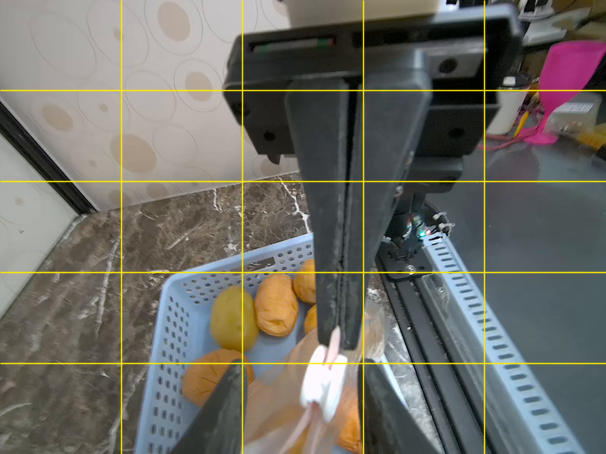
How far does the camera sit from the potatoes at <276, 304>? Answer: 14.0in
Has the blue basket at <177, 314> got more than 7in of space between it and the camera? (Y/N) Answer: Y
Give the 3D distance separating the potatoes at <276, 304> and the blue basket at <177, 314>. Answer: 5.8in
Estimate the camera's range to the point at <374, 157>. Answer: 3.1in
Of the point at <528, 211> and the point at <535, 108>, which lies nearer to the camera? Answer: the point at <528, 211>
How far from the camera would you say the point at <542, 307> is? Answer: 13.6in
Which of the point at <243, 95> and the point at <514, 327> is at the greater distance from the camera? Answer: the point at <514, 327>
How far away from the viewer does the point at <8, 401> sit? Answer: 14.8in
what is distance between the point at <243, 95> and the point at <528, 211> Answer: 22.1in
